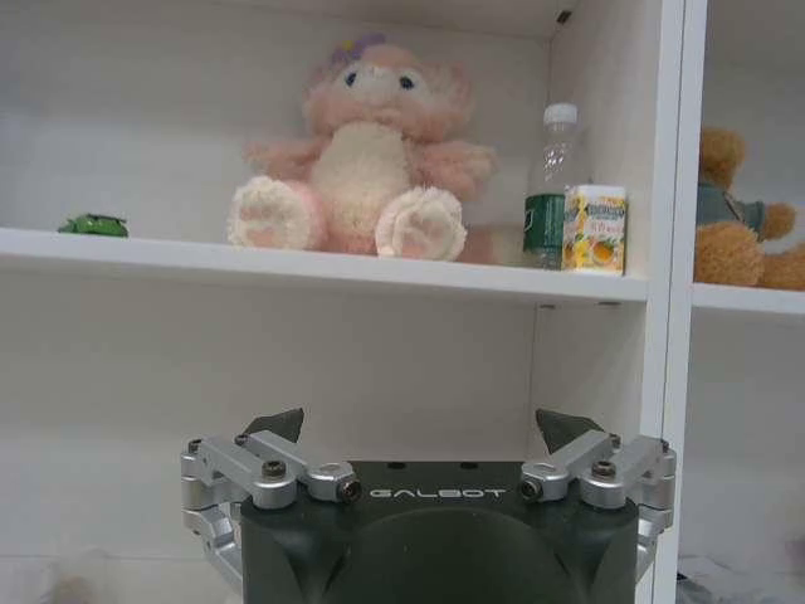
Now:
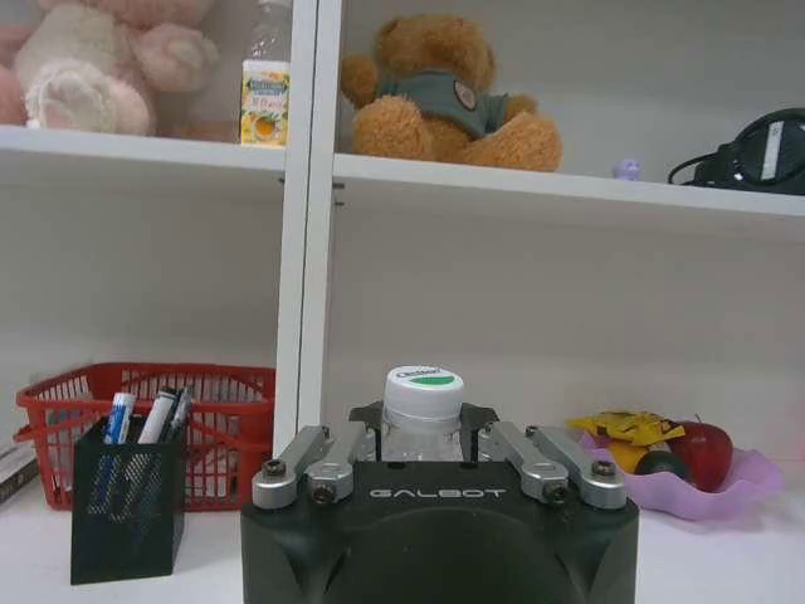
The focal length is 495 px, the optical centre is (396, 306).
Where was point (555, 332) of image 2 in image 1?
[783, 437]
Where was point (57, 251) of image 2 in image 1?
[286, 353]
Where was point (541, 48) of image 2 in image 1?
[761, 150]
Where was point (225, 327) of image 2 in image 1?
[452, 433]
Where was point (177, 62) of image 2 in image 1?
[472, 178]
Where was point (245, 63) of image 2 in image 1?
[581, 187]
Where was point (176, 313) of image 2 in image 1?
[403, 419]
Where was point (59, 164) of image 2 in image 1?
[388, 286]
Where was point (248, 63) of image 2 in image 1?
[584, 188]
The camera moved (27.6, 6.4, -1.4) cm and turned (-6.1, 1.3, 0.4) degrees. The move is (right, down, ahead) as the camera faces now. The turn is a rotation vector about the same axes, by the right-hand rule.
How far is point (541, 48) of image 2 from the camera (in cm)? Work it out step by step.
Same point in image 1: (761, 150)
Lens distortion: small
Without the rotation = (761, 150) rotated by (6.1, -1.3, -0.4) degrees = (757, 90)
Disparity in x = 757 - 541 = 216 px
Pixels from centre = 757 - 396 = 361 px
Depth = (focal length · move right - pixels from centre · move ahead) / disparity = (495 · 27.6 - 361 · (-1.4)) / 216 = (13662 - (-505.4)) / 216 = 14167.4 / 216 = 65.6 cm
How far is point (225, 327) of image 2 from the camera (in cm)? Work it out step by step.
Same point in image 1: (452, 433)
Lens distortion: small
Without the rotation = (452, 433) rotated by (6.1, -1.3, -0.4) degrees = (440, 378)
Disparity in x = 440 - 225 = 215 px
Pixels from centre = 440 - 396 = 44 px
Depth = (focal length · move right - pixels from centre · move ahead) / disparity = (495 · 27.6 - 44 · (-1.4)) / 215 = (13662 - (-61.6)) / 215 = 13723.6 / 215 = 63.8 cm
